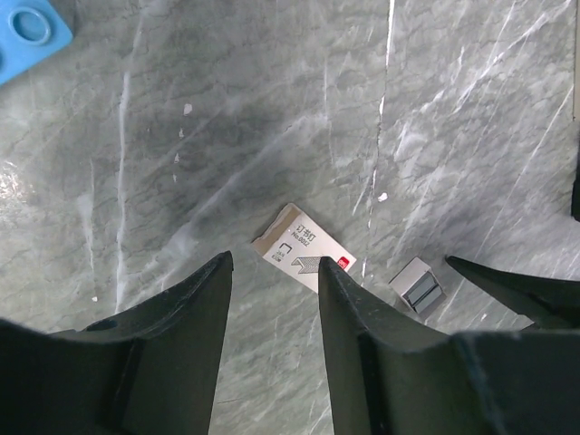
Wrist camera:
The spot at pixel 183,339 is how far from the camera?
A. 25 mm B. 46 mm C. 14 mm D. 84 mm
D. 84 mm
Which of the two, the spot at pixel 308,159 or the spot at pixel 105,83, is further from the camera?
A. the spot at pixel 105,83 B. the spot at pixel 308,159
B. the spot at pixel 308,159
depth of the spot at pixel 203,353
A. 174 mm B. 103 mm
B. 103 mm
Is it the spot at pixel 179,348 or the spot at pixel 279,261 that's closer to the camera?
A. the spot at pixel 179,348 B. the spot at pixel 279,261
A. the spot at pixel 179,348
How far apart are the spot at pixel 308,159 and the spot at pixel 179,348 in real space, point to point?
A. 71 mm B. 121 mm
B. 121 mm
